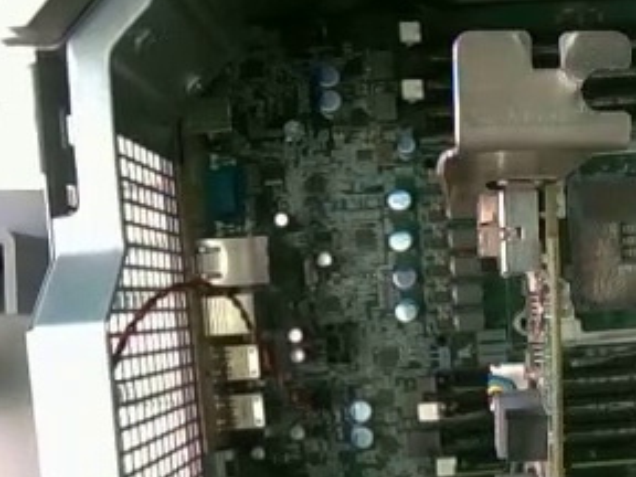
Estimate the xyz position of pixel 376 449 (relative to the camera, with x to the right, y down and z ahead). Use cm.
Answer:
(2.2, 8.0, 32.5)

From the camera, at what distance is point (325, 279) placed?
1.090 feet

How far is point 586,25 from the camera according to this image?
1.063 feet

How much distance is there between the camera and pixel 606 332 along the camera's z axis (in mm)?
314

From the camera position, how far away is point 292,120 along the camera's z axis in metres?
0.34

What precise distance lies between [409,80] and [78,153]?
0.465ft

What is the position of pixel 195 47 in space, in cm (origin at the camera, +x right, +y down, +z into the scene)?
(-3.3, -5.3, 26.1)

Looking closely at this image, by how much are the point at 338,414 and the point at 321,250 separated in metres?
0.06

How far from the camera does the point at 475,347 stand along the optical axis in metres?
0.32

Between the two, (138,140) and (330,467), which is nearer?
(138,140)

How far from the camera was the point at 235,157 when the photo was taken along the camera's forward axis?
340 mm

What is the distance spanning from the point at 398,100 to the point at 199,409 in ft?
0.44

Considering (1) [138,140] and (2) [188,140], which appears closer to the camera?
(1) [138,140]

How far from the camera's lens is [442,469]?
302 mm

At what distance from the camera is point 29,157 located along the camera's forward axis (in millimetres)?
211

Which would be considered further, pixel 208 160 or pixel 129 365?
pixel 208 160

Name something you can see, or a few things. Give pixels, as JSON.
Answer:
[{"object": "gpu", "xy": [528, 456]}]

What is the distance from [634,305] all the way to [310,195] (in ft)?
0.42
